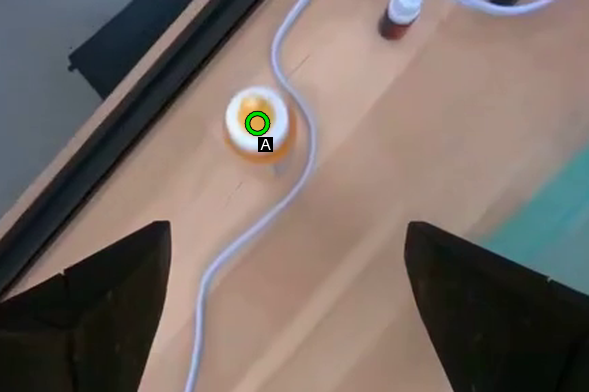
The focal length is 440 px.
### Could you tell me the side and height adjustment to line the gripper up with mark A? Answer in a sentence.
Go 0.7 centimeters to the left and 1.1 centimeters up.

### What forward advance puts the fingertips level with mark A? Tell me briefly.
Around 7.9 centimeters to go.

